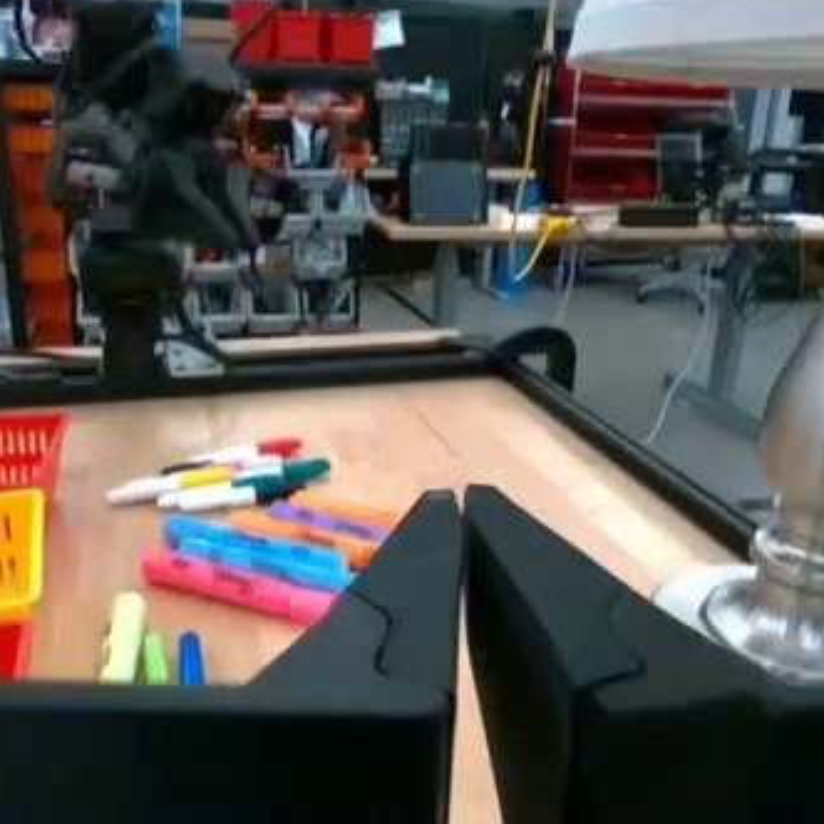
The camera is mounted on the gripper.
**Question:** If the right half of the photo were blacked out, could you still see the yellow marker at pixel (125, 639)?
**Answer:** yes

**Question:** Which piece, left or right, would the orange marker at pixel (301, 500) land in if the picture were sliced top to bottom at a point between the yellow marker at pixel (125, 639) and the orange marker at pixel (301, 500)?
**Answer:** right

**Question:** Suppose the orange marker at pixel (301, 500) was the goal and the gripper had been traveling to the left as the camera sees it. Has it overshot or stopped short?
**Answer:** stopped short

